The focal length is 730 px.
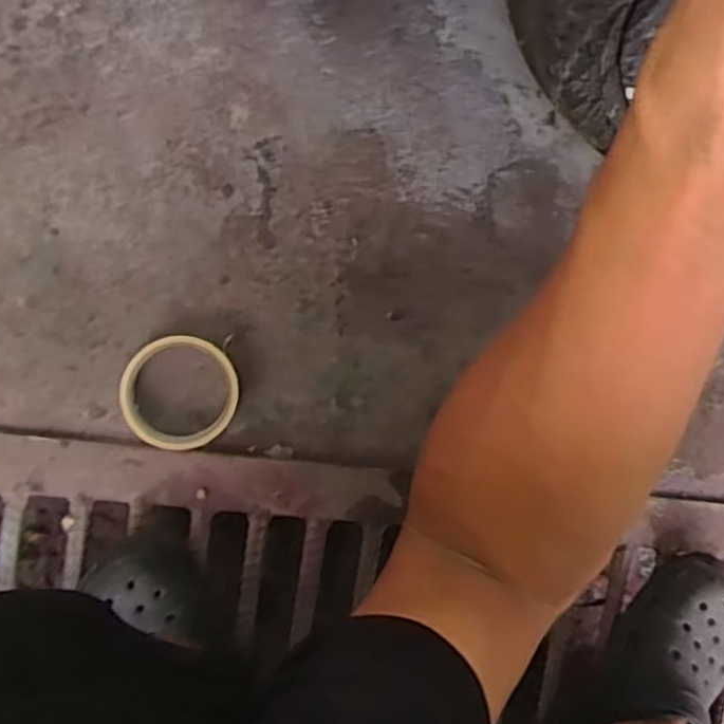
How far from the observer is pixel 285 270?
0.61 m

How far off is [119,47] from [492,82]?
304 millimetres

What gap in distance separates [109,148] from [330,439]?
0.30 m

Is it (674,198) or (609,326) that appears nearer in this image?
(674,198)

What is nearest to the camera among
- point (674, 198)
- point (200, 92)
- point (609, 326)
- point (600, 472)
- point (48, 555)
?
point (674, 198)

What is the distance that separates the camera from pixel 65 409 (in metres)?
0.61

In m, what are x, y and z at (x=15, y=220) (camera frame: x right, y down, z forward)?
(-0.276, -0.113, 0.587)

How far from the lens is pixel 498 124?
616 mm

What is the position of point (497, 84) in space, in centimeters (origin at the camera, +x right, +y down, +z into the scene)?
(11.5, -23.6, 61.4)

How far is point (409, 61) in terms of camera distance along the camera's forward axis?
1.989ft

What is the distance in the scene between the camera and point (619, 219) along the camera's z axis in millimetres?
227

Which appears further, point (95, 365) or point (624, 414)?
point (95, 365)

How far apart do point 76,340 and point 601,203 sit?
48.8 cm

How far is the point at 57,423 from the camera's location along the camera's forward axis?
61.8 centimetres

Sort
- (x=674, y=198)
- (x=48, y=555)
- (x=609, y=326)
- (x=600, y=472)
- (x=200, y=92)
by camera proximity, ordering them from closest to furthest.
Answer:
1. (x=674, y=198)
2. (x=609, y=326)
3. (x=600, y=472)
4. (x=200, y=92)
5. (x=48, y=555)

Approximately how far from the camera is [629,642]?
0.66 meters

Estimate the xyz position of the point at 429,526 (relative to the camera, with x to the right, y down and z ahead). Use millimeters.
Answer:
(28, 69, 307)

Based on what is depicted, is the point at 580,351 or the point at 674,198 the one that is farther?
the point at 580,351

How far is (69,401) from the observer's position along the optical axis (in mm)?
614

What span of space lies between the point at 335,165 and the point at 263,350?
0.17 m

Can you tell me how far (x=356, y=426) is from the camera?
63.6cm

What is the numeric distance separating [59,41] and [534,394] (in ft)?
1.63

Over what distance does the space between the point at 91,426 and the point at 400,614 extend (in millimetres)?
417
